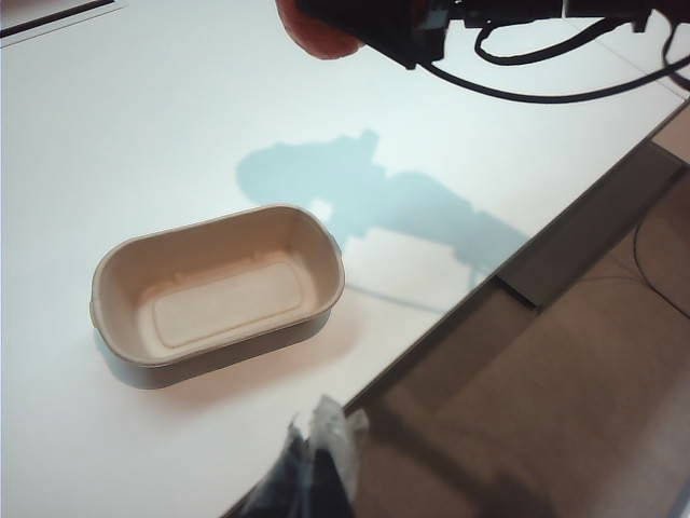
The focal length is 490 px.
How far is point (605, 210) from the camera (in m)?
0.95
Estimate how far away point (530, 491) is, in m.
1.10
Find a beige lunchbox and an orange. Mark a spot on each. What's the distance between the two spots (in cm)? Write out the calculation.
Beige lunchbox: at (108, 275), depth ~ 38.2 cm
Orange: at (318, 31), depth ~ 32.1 cm
Difference in the image plane ~ 23.2 cm
Depth difference = 38.2 - 32.1 = 6.1 cm
Straight-line distance = sqrt(difference in the image plane**2 + depth difference**2) = sqrt(23.2**2 + 6.1**2) = 24.0 cm
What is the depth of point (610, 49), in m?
0.71
